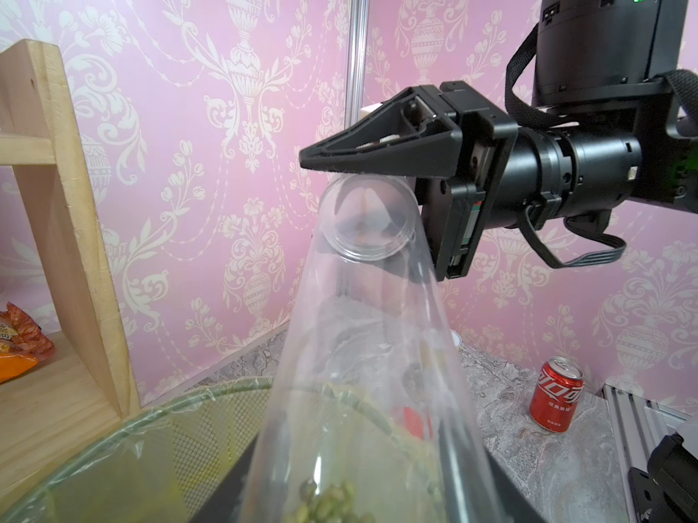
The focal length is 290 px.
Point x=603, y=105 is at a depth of 6.2 inches.
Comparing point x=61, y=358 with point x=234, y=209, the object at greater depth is point x=234, y=209.
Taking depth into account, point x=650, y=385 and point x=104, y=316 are 36.2 inches apart.
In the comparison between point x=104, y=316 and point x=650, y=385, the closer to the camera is point x=104, y=316.
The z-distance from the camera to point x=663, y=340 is 21.9 inches.
